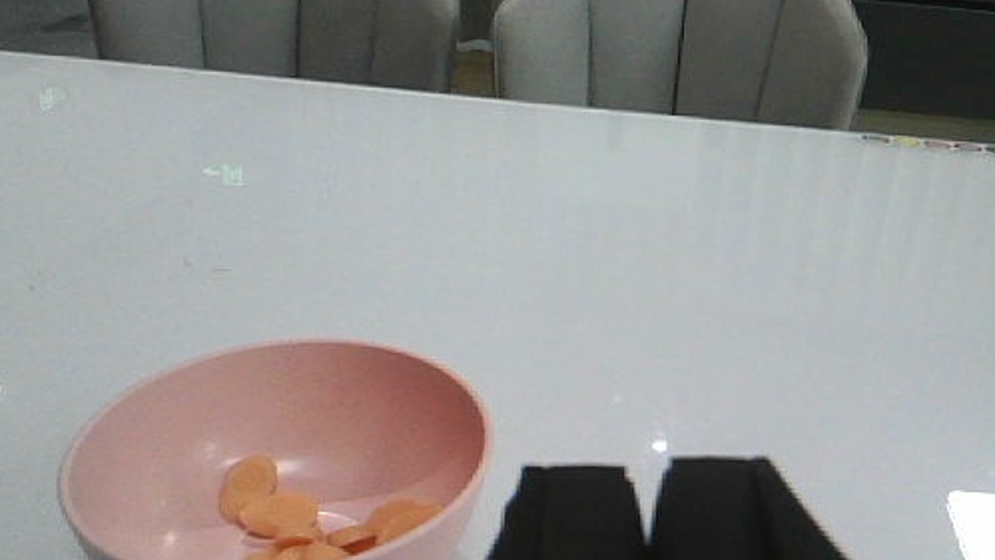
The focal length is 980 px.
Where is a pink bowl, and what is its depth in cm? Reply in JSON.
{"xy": [365, 425], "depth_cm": 39.4}
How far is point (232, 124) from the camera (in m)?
0.796
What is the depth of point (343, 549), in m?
0.353
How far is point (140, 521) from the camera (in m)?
0.342
